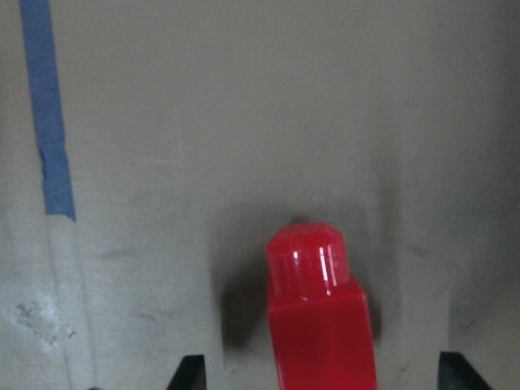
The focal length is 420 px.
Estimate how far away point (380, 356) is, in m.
0.17
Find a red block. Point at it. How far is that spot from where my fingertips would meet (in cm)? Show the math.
Where the fingertips would meet: at (319, 366), depth ≈ 16.0 cm
Red block: at (318, 314), depth ≈ 12.9 cm
Forward = object depth - fingertip depth = 12.9 - 16.0 = -3.1 cm
Right of the fingertips ≈ -0.3 cm
Down from the fingertips ≈ -2.7 cm
Distance = sqrt(forward^2 + right^2 + down^2) = sqrt((-3.1)^2 + (-0.3)^2 + (-2.7)^2) = 4.1 cm
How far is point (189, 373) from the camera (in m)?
0.13
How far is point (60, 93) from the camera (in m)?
0.15
